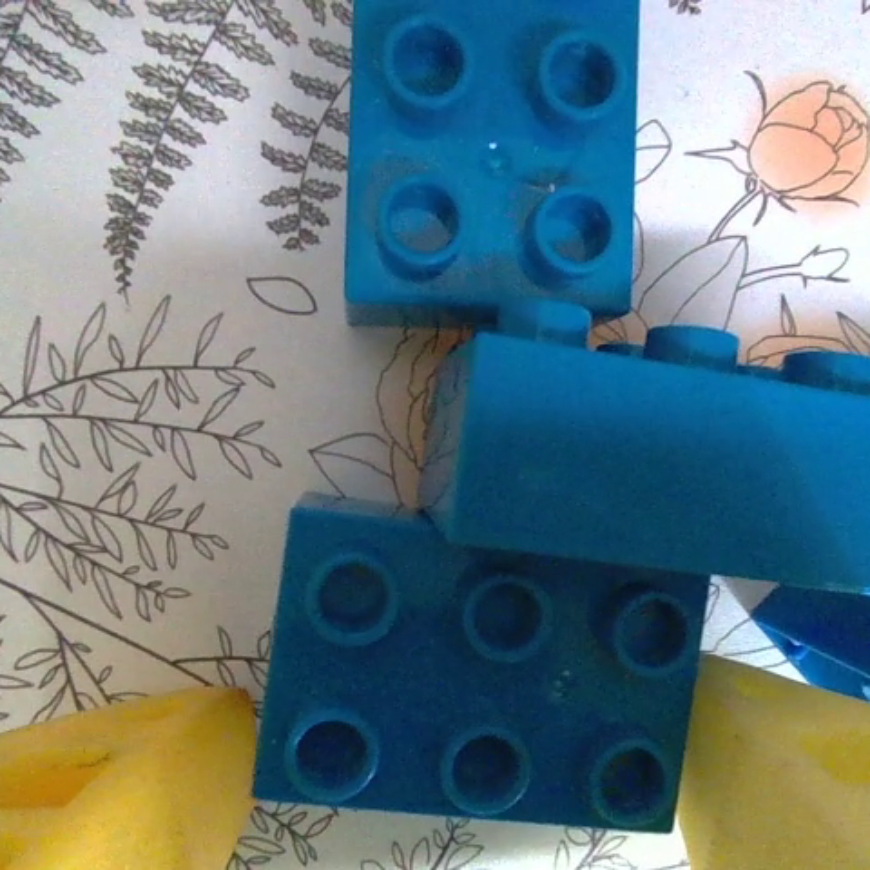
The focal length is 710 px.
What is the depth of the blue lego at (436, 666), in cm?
7.7
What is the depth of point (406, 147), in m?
0.075
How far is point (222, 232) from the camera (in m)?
0.092
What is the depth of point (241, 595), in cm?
9.3
